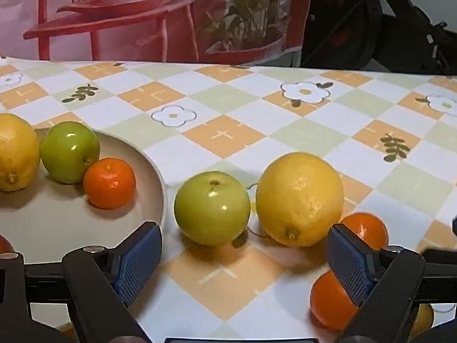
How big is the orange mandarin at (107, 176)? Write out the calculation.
Physical size ≈ 3.6 cm
Edges: (103, 158), (116, 209)
Size in the image = √((116 − 103)² + (209 − 158)²) = 53 px
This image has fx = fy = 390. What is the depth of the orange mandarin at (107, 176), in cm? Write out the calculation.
Depth = focal length × physical size ÷ size in the image = 390 × 3.6 ÷ 53 = 26.5 cm
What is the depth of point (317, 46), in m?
1.459
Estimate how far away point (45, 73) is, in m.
0.461
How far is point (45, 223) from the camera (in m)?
0.241
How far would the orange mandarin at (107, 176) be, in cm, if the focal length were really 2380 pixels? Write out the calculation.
Depth = focal length × physical size ÷ size in the image = 2380 × 3.6 ÷ 53 = 161.7 cm
